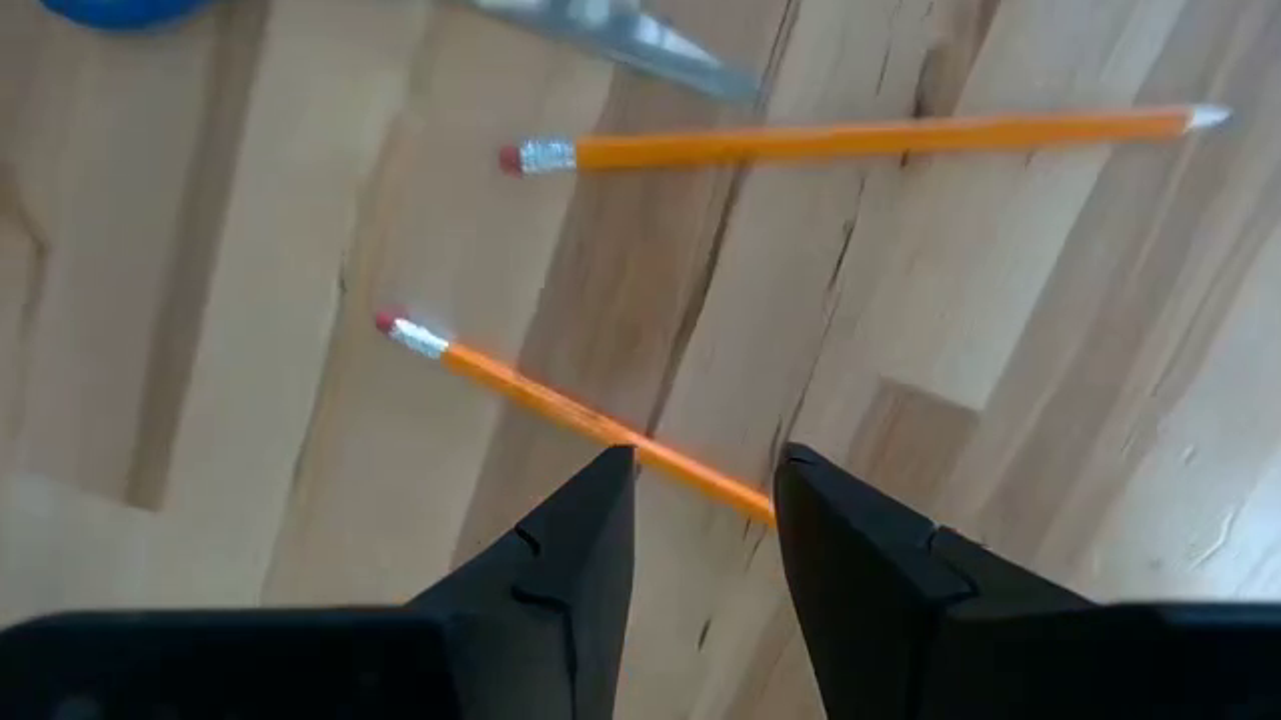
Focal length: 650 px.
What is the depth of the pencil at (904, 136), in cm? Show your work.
Real size ≈ 19.1 cm
Opposite edges: (499, 158), (1222, 120)
Size in pixels = √((1222 - 499)² + (158 - 120)²) = 724 px
Distance = focal length · real size / size in pixels = 650 · 19.1 / 724 = 17.1 cm
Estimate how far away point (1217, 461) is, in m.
0.191
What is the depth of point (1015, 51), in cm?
16.7
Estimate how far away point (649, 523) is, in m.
0.194
